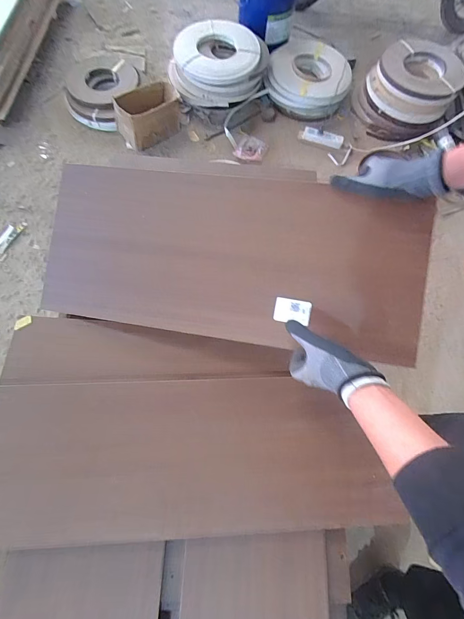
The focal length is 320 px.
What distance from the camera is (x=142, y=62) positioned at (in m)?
1.65

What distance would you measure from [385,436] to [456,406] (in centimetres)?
111.2

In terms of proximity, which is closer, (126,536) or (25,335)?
(126,536)

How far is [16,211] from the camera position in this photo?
132.3cm

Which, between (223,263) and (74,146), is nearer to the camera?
(223,263)

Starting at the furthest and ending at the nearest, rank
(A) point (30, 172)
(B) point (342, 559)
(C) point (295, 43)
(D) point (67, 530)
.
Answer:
(C) point (295, 43), (A) point (30, 172), (B) point (342, 559), (D) point (67, 530)

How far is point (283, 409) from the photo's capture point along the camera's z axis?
584mm

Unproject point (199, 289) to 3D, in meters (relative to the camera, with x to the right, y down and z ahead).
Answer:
(-0.060, -0.036, 0.588)

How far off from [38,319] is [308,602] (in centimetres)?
69.8

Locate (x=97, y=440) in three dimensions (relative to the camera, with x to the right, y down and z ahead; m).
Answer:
(-0.230, 0.224, 0.549)

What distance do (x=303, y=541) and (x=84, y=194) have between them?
2.483 ft

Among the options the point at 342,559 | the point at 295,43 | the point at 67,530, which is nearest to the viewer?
the point at 67,530

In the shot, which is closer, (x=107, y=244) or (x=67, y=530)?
(x=67, y=530)

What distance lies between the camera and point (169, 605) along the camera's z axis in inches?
21.03

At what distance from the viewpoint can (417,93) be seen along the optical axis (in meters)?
1.48

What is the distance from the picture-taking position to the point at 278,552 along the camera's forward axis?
0.56m

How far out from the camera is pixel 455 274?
1.37m

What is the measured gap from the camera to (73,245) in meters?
0.64

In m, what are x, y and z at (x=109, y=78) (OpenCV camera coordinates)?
(-0.571, -1.075, 1.495)

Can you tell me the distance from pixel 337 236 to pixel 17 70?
1688mm

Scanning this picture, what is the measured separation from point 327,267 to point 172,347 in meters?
0.33

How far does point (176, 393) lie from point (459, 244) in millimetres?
1422

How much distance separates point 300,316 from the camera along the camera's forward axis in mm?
558
